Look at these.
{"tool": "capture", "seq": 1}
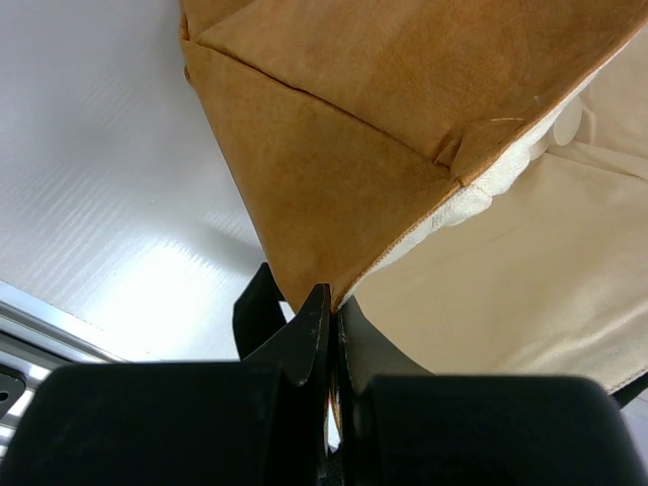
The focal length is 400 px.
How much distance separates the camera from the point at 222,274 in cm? About 34.6 centimetres.
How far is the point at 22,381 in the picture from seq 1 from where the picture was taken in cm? About 28.1 centimetres.
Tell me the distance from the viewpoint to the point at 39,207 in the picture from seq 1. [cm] About 25.9 centimetres.
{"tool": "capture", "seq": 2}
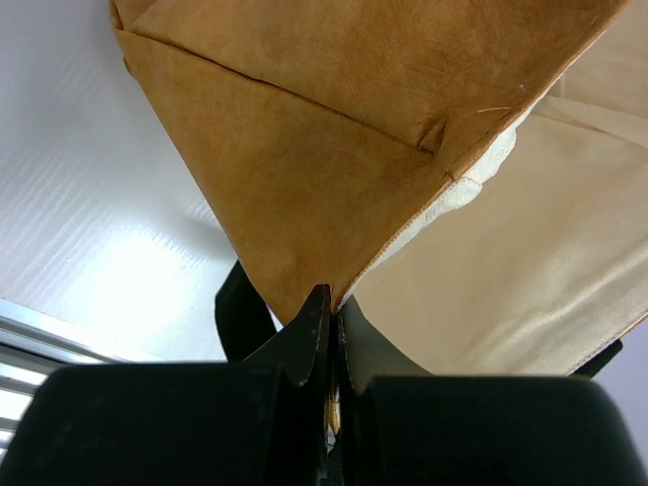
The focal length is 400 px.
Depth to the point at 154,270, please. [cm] About 32.4 centimetres.
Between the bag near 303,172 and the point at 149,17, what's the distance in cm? About 14.1 centimetres.
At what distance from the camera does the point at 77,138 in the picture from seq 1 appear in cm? About 25.9 centimetres.
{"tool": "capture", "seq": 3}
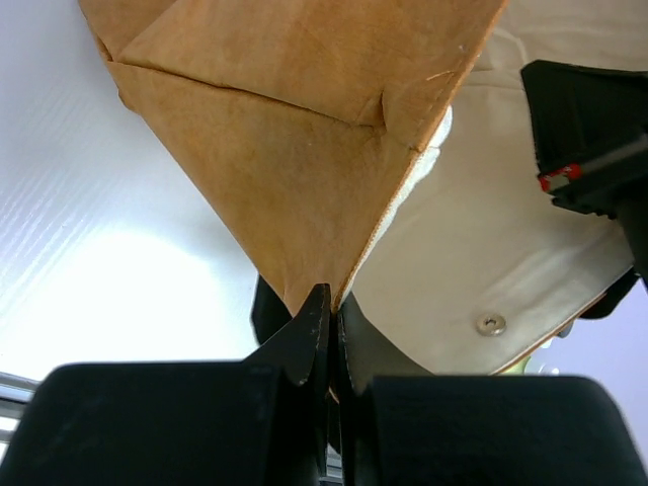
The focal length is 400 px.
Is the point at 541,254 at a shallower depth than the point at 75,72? Yes.
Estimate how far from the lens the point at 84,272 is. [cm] About 30.2 centimetres.
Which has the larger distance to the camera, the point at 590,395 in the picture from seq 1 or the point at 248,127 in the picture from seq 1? The point at 248,127 in the picture from seq 1.
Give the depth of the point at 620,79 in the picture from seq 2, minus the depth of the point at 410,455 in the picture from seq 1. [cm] 20.7 centimetres.
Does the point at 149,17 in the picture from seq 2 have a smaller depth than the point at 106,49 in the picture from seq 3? Yes.
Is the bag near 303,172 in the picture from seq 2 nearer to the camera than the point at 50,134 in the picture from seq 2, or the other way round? The bag near 303,172 in the picture from seq 2.
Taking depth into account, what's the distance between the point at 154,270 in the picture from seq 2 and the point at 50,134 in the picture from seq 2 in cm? About 12.3 centimetres.
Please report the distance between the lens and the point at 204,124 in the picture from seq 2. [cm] About 17.8 centimetres.
